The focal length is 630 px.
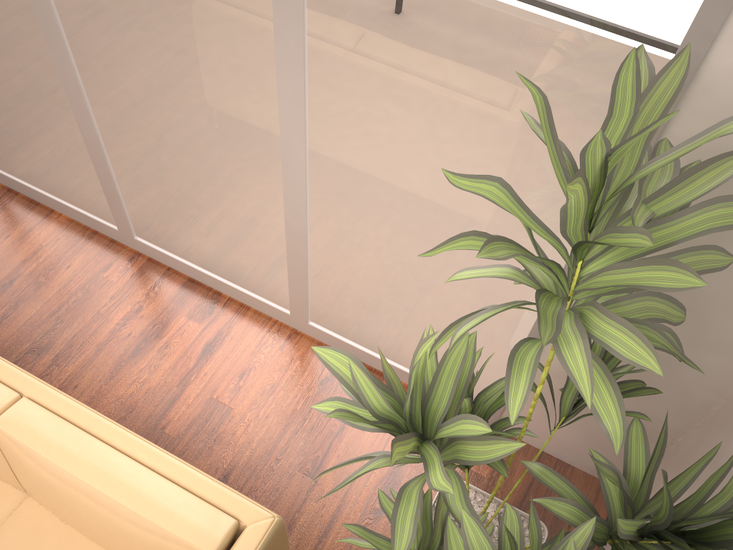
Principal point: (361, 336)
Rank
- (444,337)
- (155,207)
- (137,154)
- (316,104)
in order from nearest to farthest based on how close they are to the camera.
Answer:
(444,337), (316,104), (137,154), (155,207)

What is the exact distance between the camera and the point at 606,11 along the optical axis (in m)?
1.35

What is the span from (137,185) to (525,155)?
1.82 meters

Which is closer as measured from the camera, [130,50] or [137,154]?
[130,50]

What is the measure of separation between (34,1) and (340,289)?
1502mm

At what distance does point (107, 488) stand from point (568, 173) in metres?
1.46

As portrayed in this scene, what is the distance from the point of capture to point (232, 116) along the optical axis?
85.3 inches

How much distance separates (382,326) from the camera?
2.70 m

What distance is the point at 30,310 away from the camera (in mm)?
3072

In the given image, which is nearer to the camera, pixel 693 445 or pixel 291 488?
pixel 693 445

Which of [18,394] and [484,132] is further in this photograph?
[18,394]

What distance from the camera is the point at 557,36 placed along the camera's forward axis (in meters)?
1.44

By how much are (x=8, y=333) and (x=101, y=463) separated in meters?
1.53

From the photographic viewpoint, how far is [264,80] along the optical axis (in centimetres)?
197

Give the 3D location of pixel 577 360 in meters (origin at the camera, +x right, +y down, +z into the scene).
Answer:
(0.40, 0.04, 1.16)

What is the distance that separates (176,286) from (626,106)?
8.50 feet

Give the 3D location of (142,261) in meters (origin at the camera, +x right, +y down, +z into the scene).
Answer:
(-1.13, -0.39, 3.27)

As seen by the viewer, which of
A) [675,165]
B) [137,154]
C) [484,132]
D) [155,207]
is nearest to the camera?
[675,165]

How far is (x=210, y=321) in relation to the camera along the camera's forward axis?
10.2 ft

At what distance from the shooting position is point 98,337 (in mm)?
3013

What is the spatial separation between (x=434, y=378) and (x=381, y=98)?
0.87 meters

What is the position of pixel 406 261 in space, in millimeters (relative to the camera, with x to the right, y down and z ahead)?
(162, -272, 2300)

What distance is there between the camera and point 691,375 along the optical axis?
2.04 metres
